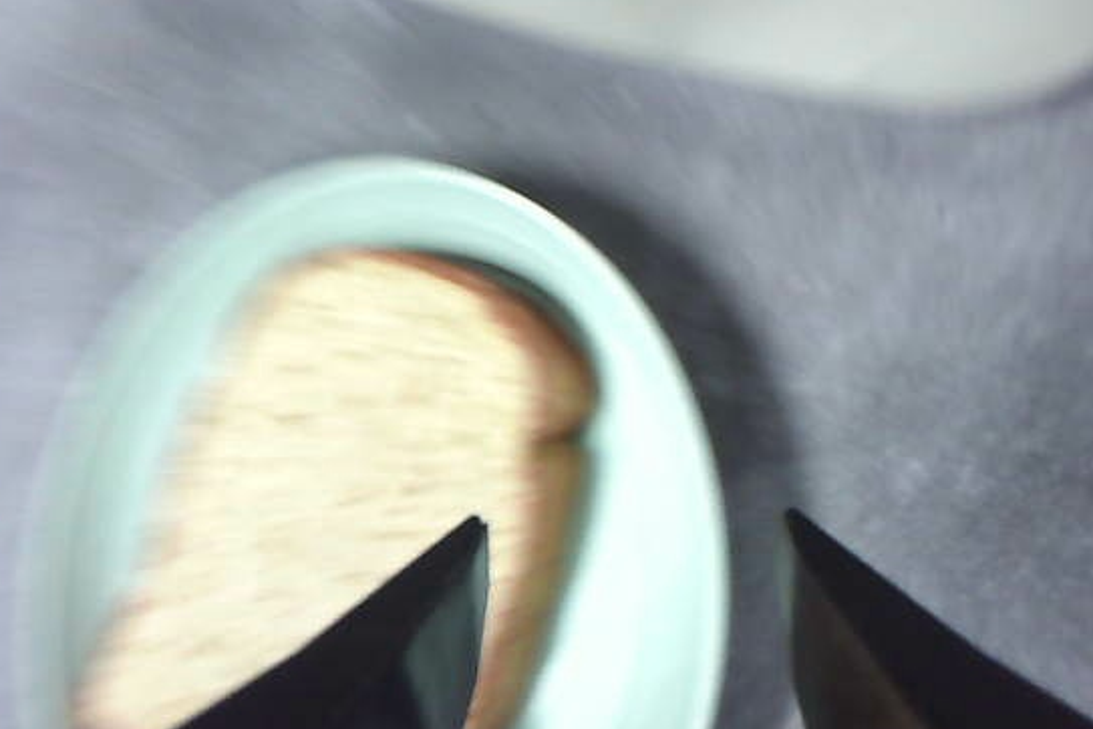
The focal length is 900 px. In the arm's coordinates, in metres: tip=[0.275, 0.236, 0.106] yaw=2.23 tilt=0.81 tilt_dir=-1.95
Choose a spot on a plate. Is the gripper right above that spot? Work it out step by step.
Plate: at (661, 488)
Going straight down, the gripper lands at: (810, 570)
Gap right in the picture ≈ -0.031 m
Gap up in the picture ≈ 0.017 m
Picture right, in the arm's axes = (cos(yaw), sin(yaw)) = (cos(2.23), sin(2.23)) = (-0.612, 0.790)
Picture up, in the arm's axes = (-sin(yaw), cos(yaw)) = (-0.790, -0.612)
Move = gap right × picture right + gap up × picture up = -0.031 × (-0.612, 0.790) + 0.017 × (-0.790, -0.612) = (0.006, -0.035) m
Target = tip + move = (0.275, 0.236) + (0.006, -0.035) = (0.281, 0.201) m
Length of the move = √(0.006² + (-0.035)²) = 0.036 m
Lined up (within 0.02 m)? 0.036 ≥ 0.02, so no
